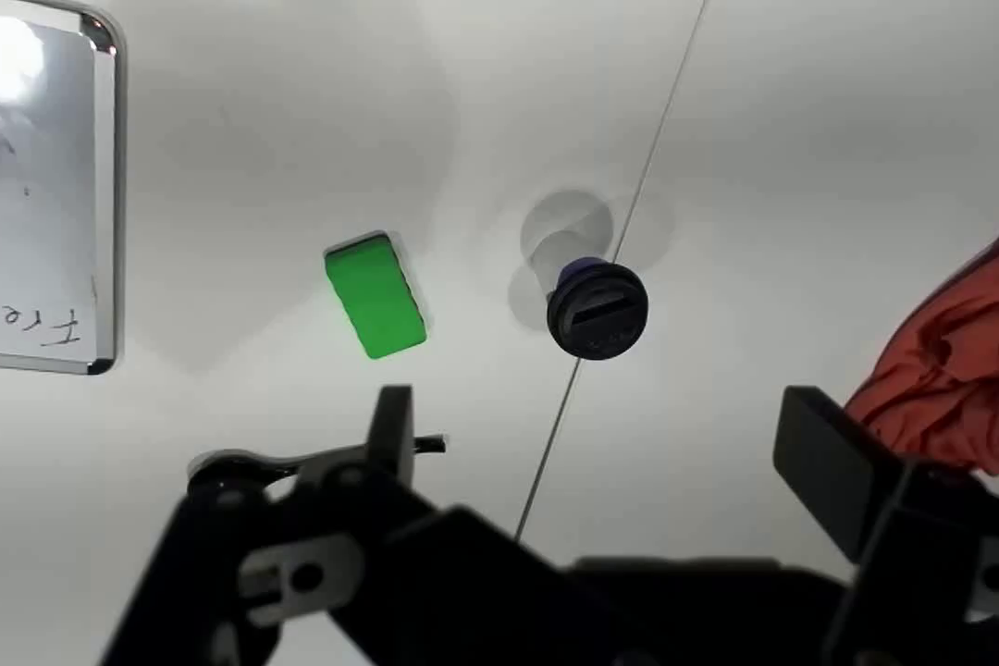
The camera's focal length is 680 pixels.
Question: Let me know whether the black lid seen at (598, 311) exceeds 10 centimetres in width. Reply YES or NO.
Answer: NO

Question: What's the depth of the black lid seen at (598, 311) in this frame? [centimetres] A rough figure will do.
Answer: around 50 centimetres

